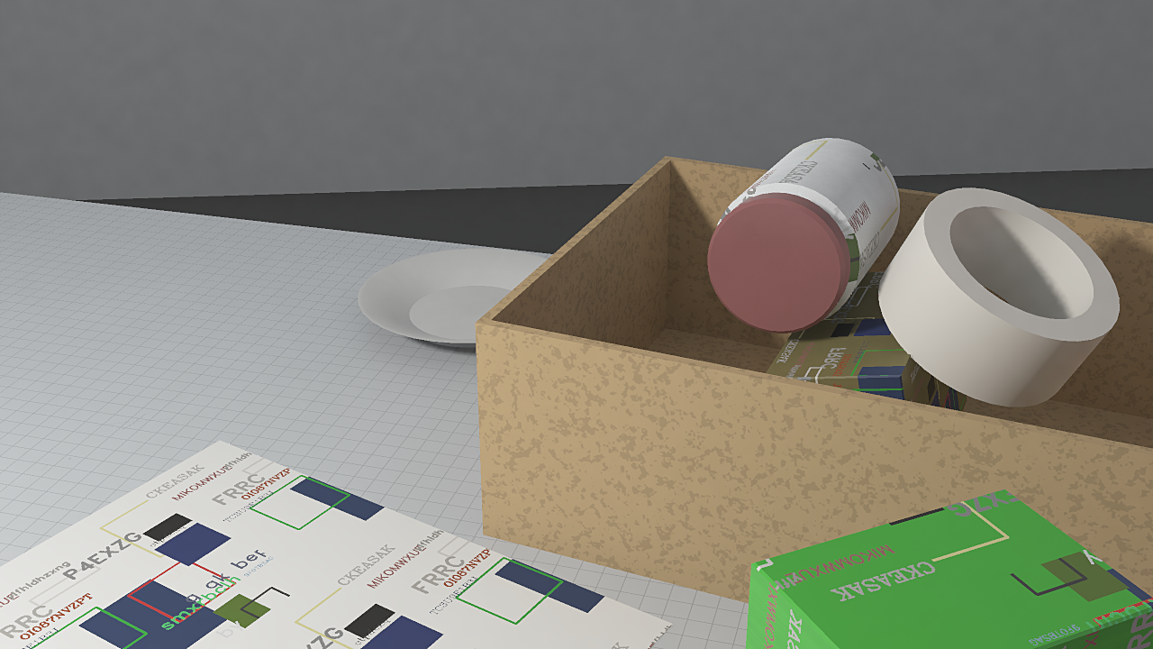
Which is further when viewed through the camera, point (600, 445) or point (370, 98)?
point (370, 98)

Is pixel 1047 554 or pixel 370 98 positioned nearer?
pixel 1047 554

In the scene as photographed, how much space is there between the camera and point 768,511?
607 millimetres

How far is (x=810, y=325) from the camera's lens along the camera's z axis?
2.205 ft

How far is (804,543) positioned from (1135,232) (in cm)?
28.9

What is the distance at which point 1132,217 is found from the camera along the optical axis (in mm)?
3018

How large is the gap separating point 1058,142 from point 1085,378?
105.05 inches

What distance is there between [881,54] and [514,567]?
105.73 inches

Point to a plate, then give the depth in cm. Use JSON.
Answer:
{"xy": [443, 292], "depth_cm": 93.8}

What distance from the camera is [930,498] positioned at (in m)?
0.571

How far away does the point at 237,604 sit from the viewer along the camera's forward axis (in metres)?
0.632

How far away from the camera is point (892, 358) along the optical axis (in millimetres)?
649

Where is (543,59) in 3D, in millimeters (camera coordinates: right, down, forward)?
(-75, -604, 3067)

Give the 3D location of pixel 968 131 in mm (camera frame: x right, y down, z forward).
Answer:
(944, -465, 3231)

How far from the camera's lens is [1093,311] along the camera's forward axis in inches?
25.06

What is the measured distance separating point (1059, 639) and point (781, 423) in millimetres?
231

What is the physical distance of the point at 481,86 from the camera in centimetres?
308.2

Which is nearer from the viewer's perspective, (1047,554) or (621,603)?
(1047,554)
